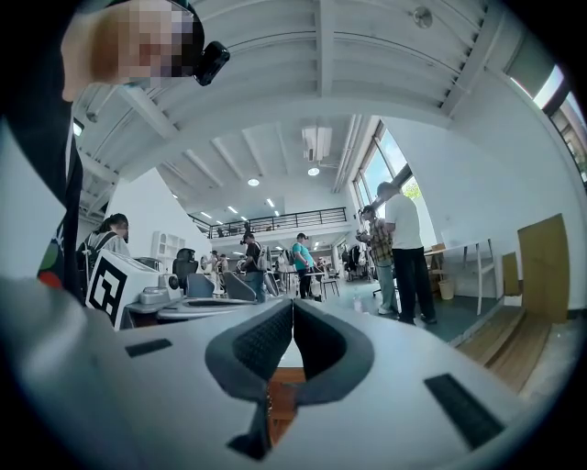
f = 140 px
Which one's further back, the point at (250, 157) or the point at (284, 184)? point at (284, 184)
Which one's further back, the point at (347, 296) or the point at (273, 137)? point at (273, 137)
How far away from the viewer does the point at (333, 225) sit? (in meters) 6.20
